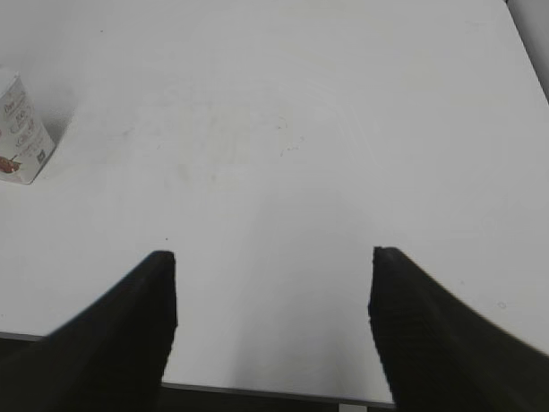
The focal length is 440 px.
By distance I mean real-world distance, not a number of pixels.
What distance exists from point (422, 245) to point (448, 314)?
33.6 cm

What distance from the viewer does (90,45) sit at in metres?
0.54

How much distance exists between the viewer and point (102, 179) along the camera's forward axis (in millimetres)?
426

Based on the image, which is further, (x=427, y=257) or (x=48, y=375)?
(x=427, y=257)

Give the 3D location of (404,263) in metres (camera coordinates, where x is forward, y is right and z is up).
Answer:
(0.106, 0.031, -0.014)

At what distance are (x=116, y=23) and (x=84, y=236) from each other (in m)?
0.32

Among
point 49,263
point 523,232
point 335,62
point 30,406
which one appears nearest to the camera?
point 30,406

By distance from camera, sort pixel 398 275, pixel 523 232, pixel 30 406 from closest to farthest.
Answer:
pixel 30 406 → pixel 398 275 → pixel 523 232

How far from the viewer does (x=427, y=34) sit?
59.6 centimetres

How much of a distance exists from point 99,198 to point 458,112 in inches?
15.84

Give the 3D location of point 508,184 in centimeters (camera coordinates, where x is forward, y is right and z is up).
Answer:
(45.2, 24.0, 2.3)

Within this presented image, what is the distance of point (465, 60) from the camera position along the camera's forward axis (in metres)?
0.57

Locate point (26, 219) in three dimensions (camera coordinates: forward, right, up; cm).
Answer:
(39.6, -22.0, -1.2)

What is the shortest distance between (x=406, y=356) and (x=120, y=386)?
0.06m

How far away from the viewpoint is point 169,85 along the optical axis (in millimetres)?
508

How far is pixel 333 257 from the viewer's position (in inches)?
15.43

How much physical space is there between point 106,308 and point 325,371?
0.913 feet

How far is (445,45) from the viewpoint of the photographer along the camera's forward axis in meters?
0.58

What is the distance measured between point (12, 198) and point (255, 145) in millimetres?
233

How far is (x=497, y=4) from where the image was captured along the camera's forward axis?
64.7 centimetres

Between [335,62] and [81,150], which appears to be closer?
[81,150]

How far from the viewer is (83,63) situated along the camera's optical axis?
0.52 metres
